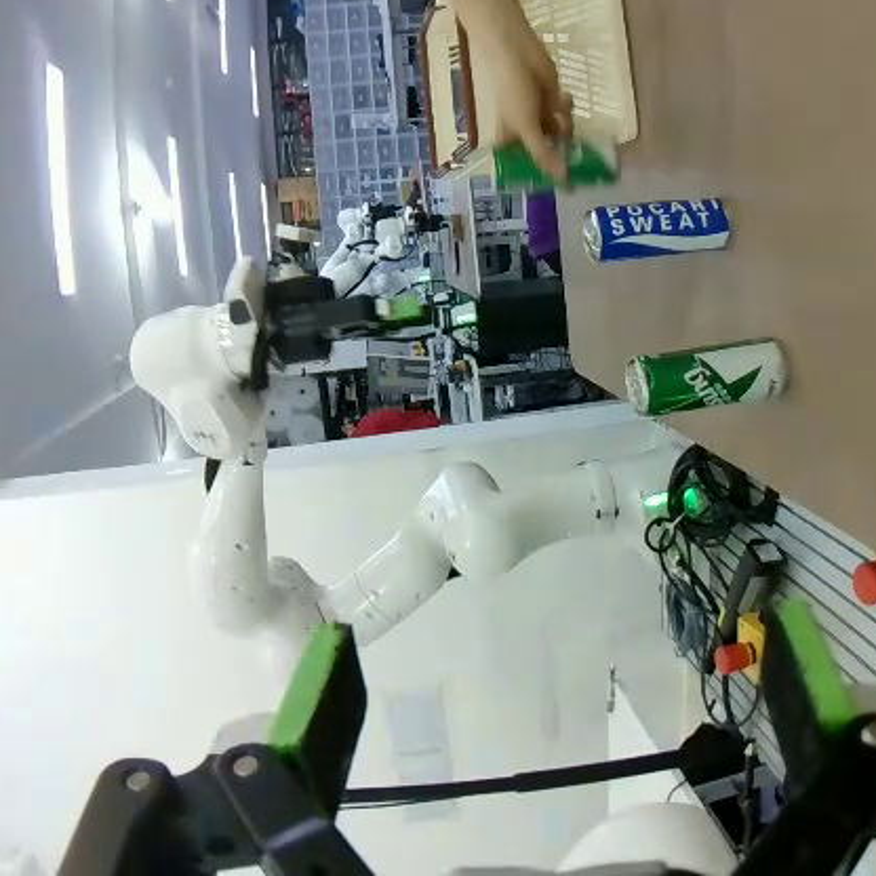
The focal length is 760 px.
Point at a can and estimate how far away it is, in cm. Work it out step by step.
Pixel: (744, 371)
Endpoints: (702, 347), (709, 406)
Size in the image = √((709 - 702)² + (406 - 347)²) = 59 px
Real size ≈ 4.9 cm
Distance from the camera = focal length · real size / size in the image = 760 · 4.9 / 59 = 63.1 cm
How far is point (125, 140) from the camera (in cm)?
370.0
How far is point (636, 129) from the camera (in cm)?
87.1
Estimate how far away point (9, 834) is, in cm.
201.8
